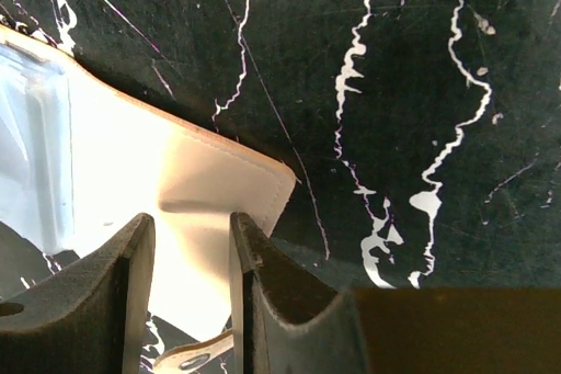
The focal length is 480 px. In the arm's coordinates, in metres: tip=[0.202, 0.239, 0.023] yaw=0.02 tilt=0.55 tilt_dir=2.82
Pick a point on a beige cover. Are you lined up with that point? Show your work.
Beige cover: pixel (156, 167)
Spot straight below the gripper: (199, 210)
Gap right in the image ≈ -0.016 m
Gap up in the image ≈ 0.011 m
Image right, in the arm's axes = (cos(yaw), sin(yaw)) = (cos(0.02), sin(0.02)) = (1.000, 0.020)
Image up, in the arm's axes = (-sin(yaw), cos(yaw)) = (-0.020, 1.000)
Move = gap right * image right + gap up * image up = -0.016 * (1.000, 0.020) + 0.011 * (-0.020, 1.000) = (-0.016, 0.011) m
New position = tip + move = (0.202, 0.239) + (-0.016, 0.011) = (0.186, 0.250) m
Distance to move = sqrt((-0.016)^2 + 0.011^2) = 0.019 m
Lined up (within 0.02 m)? 0.019 < 0.02, so yes
